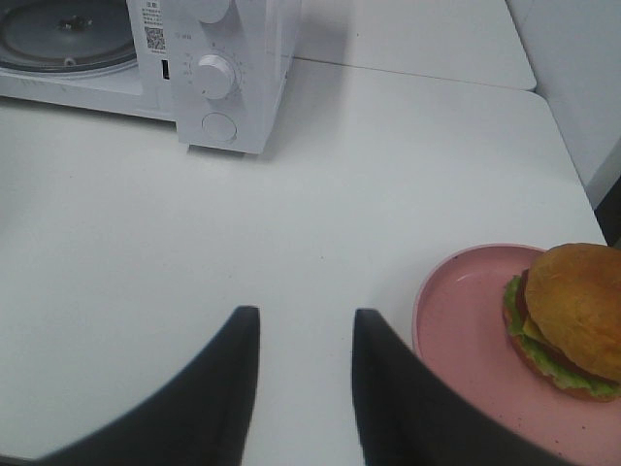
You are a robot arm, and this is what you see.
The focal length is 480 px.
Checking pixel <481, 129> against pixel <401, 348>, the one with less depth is pixel <401, 348>.
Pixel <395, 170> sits 53.2cm from the camera.
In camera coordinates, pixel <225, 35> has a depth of 42.3cm.
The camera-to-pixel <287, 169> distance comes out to 52.3cm.
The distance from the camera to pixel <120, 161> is 51.3cm.
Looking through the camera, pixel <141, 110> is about 51.3cm away.
